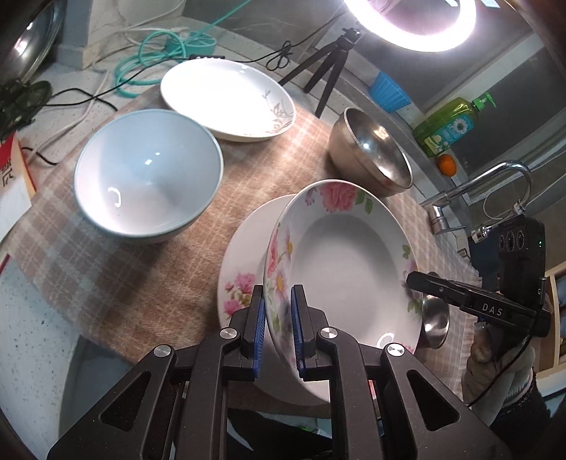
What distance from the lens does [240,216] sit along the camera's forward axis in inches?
8.04

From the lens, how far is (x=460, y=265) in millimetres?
483

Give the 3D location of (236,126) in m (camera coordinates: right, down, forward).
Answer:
(-0.053, -0.133, 0.241)

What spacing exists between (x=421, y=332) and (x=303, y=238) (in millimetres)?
206

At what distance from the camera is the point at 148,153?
149 millimetres

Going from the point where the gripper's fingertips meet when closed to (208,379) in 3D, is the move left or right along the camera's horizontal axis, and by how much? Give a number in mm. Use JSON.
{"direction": "left", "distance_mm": 21}

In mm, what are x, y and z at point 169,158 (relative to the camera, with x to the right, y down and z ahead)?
(-92, -64, 158)

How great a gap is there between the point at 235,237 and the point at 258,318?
3.38 inches

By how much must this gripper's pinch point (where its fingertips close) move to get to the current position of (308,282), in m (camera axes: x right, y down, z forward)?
(0.022, 0.001, 0.029)

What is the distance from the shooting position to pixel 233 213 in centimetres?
20.2

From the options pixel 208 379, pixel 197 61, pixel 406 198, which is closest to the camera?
pixel 208 379

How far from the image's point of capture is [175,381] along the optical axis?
2.42 inches

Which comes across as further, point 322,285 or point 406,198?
point 406,198

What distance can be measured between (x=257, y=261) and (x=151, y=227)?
91 mm

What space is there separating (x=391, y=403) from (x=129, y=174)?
21.8cm

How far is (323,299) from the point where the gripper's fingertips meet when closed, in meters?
0.049

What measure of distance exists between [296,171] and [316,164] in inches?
1.71

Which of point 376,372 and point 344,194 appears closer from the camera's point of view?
point 376,372

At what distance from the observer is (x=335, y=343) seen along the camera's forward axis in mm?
71

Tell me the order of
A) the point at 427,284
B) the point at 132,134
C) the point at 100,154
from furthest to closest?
the point at 427,284
the point at 132,134
the point at 100,154

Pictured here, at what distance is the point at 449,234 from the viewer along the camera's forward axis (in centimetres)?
58.0

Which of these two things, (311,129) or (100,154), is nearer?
(100,154)

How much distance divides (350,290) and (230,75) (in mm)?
327

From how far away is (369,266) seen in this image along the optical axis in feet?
0.647

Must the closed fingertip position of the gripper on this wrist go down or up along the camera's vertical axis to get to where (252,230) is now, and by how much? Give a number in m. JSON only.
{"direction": "up", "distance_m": 0.039}

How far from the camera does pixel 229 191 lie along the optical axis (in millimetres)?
209

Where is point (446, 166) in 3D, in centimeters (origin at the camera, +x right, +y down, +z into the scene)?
(49.4, -20.1, 47.6)
